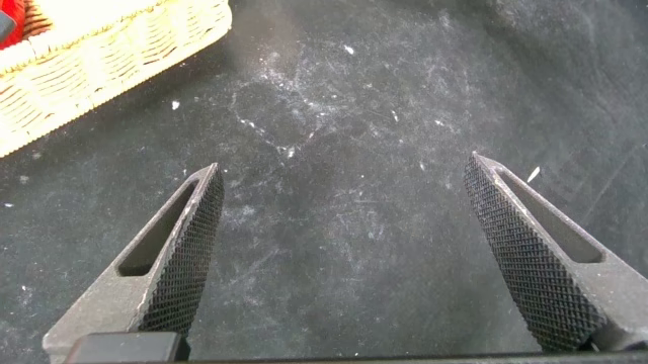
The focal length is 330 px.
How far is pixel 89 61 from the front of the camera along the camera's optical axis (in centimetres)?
19.3

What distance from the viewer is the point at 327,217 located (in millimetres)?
243

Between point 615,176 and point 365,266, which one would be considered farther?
point 615,176

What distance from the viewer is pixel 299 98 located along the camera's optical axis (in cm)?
26.8

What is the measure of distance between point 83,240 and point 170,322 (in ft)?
0.532

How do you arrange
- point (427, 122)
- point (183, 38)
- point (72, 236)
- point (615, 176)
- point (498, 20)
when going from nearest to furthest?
point (72, 236) → point (183, 38) → point (427, 122) → point (615, 176) → point (498, 20)

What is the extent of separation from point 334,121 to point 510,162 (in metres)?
0.172

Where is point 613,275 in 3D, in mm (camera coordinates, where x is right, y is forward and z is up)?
(64, 71, -21)

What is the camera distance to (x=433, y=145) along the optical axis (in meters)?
0.287

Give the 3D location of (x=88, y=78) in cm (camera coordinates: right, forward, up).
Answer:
(-14.3, 20.2, 6.4)

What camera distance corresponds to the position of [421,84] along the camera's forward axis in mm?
306

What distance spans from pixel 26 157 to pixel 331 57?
234mm

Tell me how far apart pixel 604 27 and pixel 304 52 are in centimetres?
39.9

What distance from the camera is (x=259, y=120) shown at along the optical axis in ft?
0.830

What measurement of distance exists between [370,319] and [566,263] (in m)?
0.175

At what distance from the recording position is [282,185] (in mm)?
242

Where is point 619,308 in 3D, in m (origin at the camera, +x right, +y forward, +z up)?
(0.060, 0.064, -0.025)

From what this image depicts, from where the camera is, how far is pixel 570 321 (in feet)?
0.234

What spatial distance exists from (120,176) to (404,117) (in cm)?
22.6

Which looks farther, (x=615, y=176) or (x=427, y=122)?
(x=615, y=176)

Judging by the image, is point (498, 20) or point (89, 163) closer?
point (89, 163)

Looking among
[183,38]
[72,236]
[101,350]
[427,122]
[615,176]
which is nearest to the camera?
[101,350]

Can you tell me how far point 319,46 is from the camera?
29.0cm
